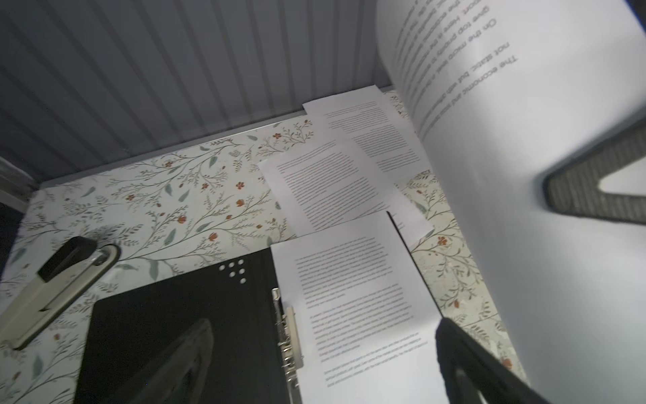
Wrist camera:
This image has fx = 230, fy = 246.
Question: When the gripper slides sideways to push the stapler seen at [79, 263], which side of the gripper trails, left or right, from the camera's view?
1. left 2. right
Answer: 2. right

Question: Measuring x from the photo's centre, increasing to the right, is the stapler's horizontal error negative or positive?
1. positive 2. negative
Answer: 2. negative

